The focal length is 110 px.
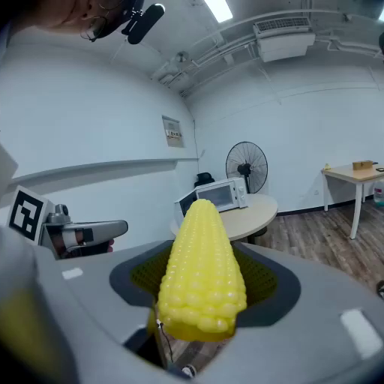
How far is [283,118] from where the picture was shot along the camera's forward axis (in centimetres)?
134.1

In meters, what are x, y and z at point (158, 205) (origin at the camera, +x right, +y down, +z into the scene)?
(-0.477, 0.187, 1.598)

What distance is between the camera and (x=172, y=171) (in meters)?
1.904

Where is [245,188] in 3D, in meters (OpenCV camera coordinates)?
(0.429, -0.032, 0.857)

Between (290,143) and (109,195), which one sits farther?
(290,143)

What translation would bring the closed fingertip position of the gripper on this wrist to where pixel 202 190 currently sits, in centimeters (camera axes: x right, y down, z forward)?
(8.0, -5.9, 84.3)

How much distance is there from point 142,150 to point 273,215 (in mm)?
1505

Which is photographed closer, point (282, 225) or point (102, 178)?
point (102, 178)

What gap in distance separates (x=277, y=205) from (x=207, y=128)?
2076mm

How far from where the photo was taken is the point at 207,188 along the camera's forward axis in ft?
3.082

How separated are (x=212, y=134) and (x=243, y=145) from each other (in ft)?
2.886

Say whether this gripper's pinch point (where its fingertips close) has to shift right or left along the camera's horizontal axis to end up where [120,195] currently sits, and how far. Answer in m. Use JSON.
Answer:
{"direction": "left", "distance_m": 0.822}

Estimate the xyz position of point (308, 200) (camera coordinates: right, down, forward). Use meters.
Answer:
(2.077, 0.179, 1.420)

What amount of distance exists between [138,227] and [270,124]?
2.574 metres

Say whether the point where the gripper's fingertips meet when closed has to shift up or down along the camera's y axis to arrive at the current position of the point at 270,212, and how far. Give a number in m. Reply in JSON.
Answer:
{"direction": "down", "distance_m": 0.100}

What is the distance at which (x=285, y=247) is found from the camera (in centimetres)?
108.7

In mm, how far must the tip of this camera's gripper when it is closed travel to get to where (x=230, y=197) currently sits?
939

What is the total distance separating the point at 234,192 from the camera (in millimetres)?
910

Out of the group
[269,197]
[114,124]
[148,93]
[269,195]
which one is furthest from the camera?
[269,195]

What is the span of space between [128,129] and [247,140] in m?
1.894

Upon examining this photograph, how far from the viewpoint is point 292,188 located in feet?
5.065

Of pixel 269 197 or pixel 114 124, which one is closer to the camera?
pixel 269 197

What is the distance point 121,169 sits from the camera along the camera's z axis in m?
1.234

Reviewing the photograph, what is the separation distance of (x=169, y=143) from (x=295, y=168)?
2195 mm

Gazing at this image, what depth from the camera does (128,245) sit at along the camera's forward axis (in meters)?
1.176

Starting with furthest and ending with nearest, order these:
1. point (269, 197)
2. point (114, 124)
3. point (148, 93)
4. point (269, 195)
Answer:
point (269, 195) → point (148, 93) → point (114, 124) → point (269, 197)

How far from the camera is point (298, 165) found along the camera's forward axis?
1400 millimetres
